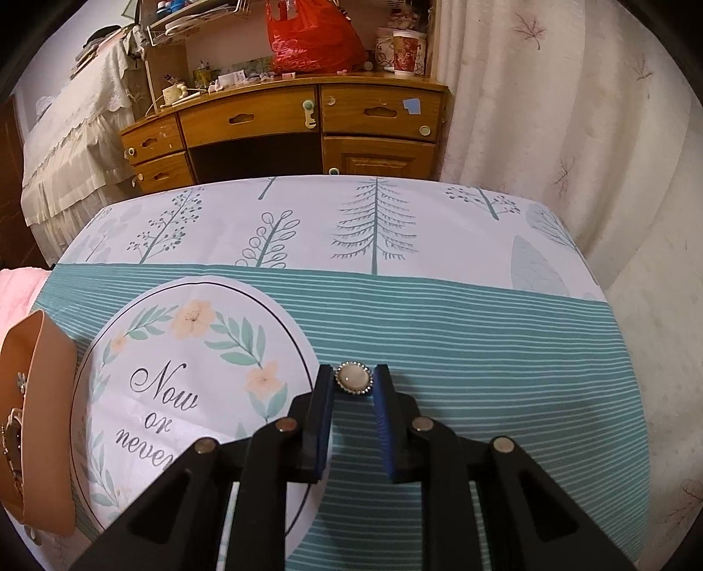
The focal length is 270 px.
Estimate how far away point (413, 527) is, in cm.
8.6
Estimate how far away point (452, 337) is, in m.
0.145
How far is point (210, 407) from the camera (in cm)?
11.9
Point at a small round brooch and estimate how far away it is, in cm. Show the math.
Location: (353, 379)
Endpoints: (353, 361), (353, 395)
Size in the image = 395 - 361 = 34 px
True size: about 1.7 cm
Distance from the camera = focal length * true size / size in the image = 270 * 1.7 / 34 = 13.5 cm
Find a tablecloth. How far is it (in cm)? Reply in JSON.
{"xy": [483, 334], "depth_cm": 14.6}
